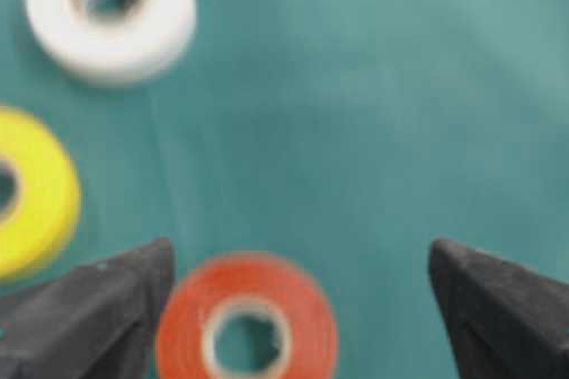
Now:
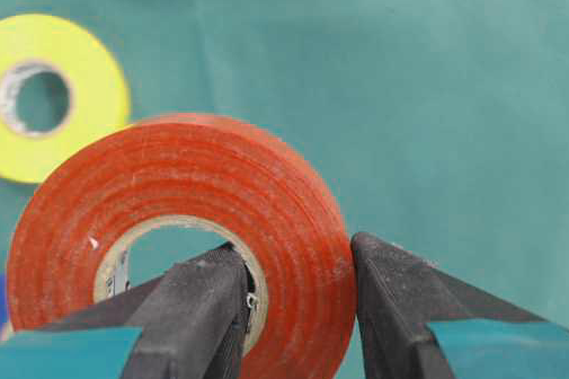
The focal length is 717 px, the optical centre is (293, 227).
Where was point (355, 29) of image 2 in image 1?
[311, 117]
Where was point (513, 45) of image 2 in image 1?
[470, 123]
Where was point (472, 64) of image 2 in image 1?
[432, 143]
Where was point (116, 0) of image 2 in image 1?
[70, 103]
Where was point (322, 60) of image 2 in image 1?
[280, 148]
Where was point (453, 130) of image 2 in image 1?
[419, 208]
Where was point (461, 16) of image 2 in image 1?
[415, 99]
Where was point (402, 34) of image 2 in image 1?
[358, 119]
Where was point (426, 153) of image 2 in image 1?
[394, 234]
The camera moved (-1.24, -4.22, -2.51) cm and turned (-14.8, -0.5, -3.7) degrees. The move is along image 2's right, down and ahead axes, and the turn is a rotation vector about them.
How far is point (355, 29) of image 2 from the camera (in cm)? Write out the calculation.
In image 1: (311, 117)
Lens distortion: small
With the camera's turn undone = (311, 117) rotated by (14.8, 0.5, 3.7) degrees = (333, -83)
Disparity in y = -83 - 29 = -112 px
Pixels from centre = -83 - 227 = -310 px
Depth = (focal length · move down - pixels from centre · move ahead) / disparity = (717 · (-4.22) - (-310) · (-2.51)) / (-112) = (-3025.74 - 778.1) / (-112) = -3803.84 / (-112) = 34.0 cm
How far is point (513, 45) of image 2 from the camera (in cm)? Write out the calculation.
In image 1: (470, 123)
Lens distortion: small
With the camera's turn undone = (470, 123) rotated by (14.8, 0.5, 3.7) degrees = (503, -65)
Disparity in y = -65 - 45 = -110 px
Pixels from centre = -65 - 227 = -292 px
Depth = (focal length · move down - pixels from centre · move ahead) / disparity = (717 · (-4.22) - (-292) · (-2.51)) / (-110) = (-3025.74 - 732.92) / (-110) = -3758.66 / (-110) = 34.2 cm
